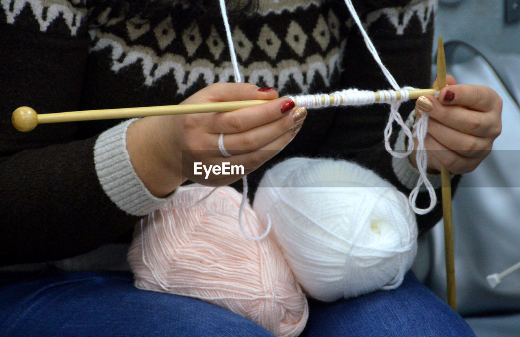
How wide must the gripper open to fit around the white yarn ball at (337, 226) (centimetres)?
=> 11.6 centimetres
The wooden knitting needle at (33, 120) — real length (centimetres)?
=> 29.7 centimetres
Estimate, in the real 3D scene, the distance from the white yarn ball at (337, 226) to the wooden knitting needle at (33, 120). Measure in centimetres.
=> 26.2 centimetres
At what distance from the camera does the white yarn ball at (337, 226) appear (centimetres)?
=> 54.0 centimetres
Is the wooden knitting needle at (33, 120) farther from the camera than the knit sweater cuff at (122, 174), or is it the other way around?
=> the knit sweater cuff
